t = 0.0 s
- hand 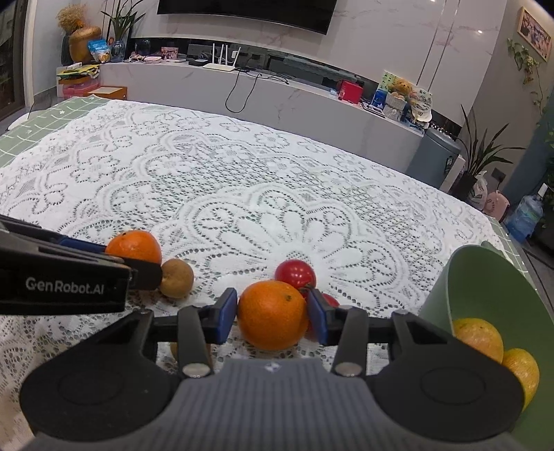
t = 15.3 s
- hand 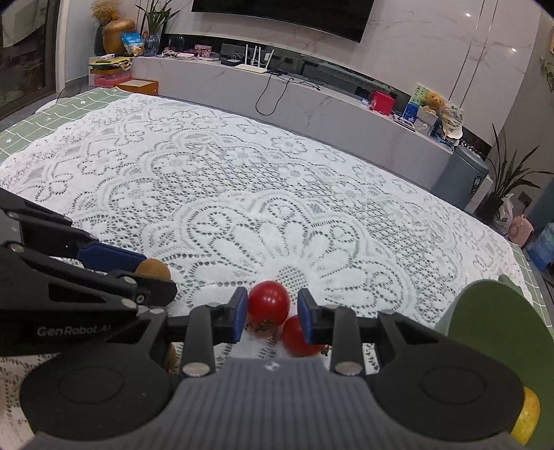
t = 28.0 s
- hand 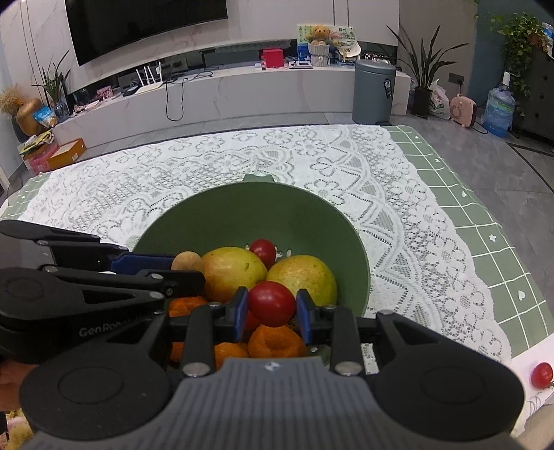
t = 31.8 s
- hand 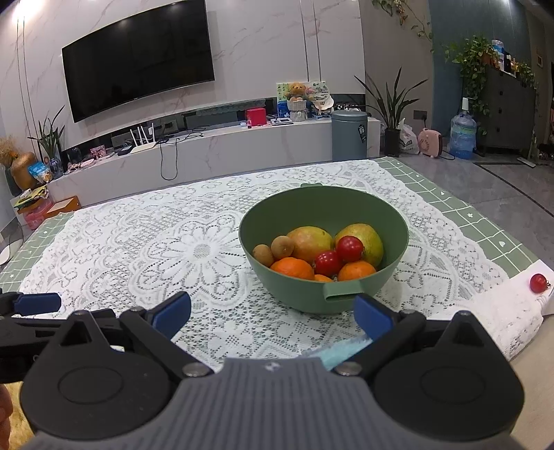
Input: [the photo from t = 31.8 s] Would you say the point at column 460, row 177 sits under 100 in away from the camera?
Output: Yes
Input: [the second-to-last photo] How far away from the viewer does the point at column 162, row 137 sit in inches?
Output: That's 61 in.
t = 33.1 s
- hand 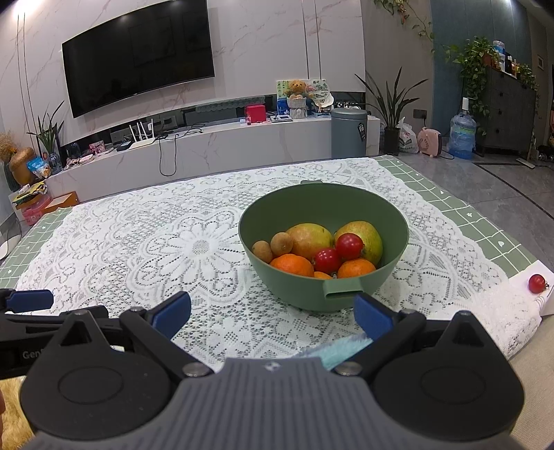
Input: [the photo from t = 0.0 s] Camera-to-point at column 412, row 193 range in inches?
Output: The depth is 16 in.
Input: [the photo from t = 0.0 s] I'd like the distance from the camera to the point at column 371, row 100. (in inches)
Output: I'd say 62 in.
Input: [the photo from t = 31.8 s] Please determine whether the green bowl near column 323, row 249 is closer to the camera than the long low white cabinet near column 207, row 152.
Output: Yes
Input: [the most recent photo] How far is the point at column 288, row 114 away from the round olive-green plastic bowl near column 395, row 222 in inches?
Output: Close to 71 in.
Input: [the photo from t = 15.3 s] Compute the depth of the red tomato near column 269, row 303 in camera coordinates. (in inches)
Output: I'd estimate 6 in.
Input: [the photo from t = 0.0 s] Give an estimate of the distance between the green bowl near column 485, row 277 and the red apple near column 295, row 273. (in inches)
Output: That's roughly 7 in.
